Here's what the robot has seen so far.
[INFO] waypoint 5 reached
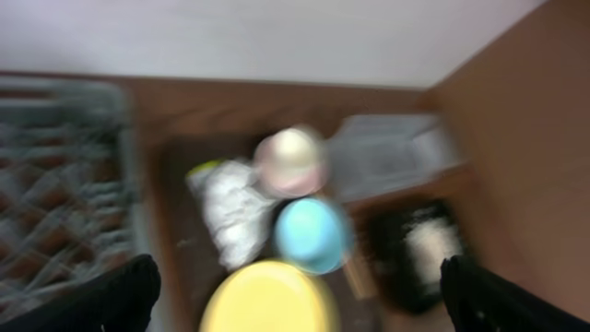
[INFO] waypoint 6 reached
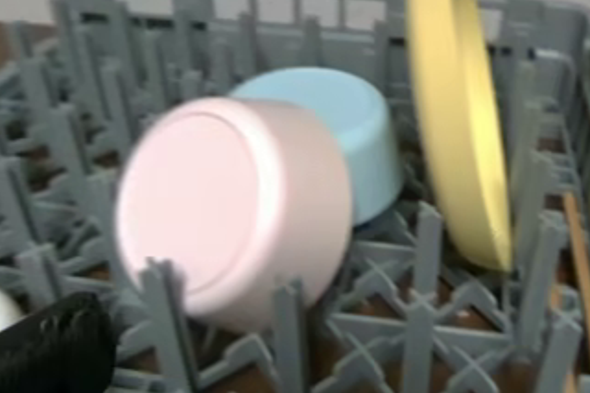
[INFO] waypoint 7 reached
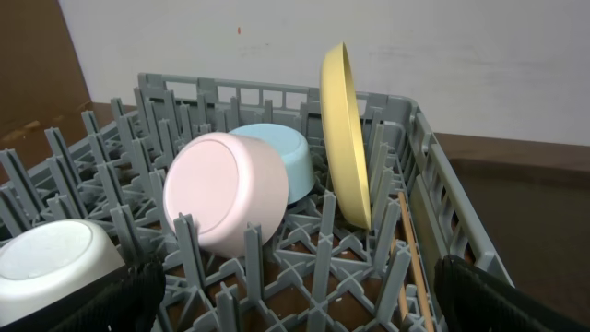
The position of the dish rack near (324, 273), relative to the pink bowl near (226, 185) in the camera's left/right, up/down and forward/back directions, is 0.080 m to the right, 0.067 m down and 0.016 m back.
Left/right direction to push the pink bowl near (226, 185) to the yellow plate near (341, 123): right.
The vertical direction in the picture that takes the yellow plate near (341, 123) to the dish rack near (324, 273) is down.
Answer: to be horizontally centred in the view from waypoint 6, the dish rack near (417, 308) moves left.
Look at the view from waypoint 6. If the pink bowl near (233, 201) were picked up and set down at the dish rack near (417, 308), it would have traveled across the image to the right.
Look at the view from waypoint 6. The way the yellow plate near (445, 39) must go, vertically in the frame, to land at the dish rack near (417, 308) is down.
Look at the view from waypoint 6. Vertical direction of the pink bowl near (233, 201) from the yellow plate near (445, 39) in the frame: down
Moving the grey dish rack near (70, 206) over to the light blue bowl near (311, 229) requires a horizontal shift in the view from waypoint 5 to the right.
